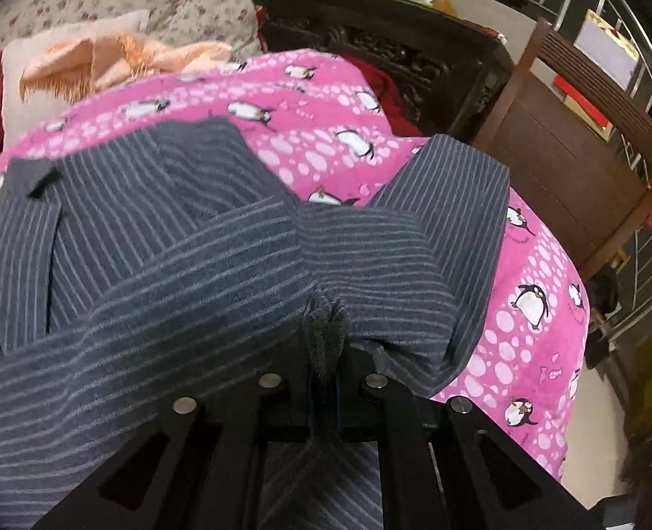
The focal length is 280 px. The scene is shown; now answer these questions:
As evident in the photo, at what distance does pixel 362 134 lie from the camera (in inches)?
13.06

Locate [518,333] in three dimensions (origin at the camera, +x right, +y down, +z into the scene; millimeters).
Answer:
(205, 73, 235)

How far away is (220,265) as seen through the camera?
14.3 cm

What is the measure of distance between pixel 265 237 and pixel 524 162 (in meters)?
0.545

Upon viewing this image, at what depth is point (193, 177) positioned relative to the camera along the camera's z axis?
0.165 metres

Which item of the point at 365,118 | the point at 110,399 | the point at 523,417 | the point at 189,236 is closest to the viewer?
the point at 110,399

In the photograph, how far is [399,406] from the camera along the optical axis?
7.1 centimetres

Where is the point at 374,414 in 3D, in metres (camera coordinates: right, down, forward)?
(0.015, 0.046, 0.075)

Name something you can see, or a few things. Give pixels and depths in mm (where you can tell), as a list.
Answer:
- pale pillow (15, 74)
- brown wooden chair (570, 150)
- peach fringed cloth (114, 61)
- pink penguin-print blanket (530, 293): 255 mm
- grey pinstriped jacket (154, 257): 134 mm
- sleeve (217, 284): 140 mm

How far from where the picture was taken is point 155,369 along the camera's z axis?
0.378 feet

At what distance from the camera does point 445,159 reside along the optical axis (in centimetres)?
31.0

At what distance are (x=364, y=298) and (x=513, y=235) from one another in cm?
25.8

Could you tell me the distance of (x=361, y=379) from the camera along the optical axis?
0.089 metres

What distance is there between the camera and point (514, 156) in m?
0.431

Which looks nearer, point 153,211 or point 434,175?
point 153,211

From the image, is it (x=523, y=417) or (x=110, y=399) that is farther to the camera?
(x=523, y=417)

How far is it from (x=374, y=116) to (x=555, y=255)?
0.377 m

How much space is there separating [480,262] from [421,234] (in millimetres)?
77
